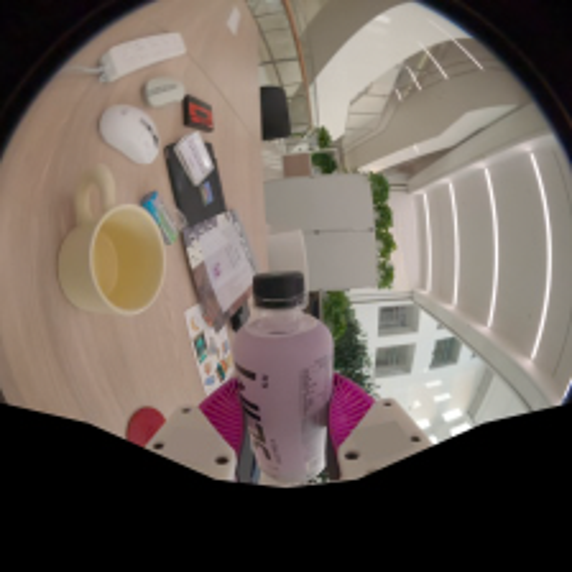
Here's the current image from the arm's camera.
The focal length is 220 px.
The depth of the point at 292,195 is 8.9 ft.
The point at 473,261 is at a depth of 12.1 ft.
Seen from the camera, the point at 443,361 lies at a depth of 15.6 ft.
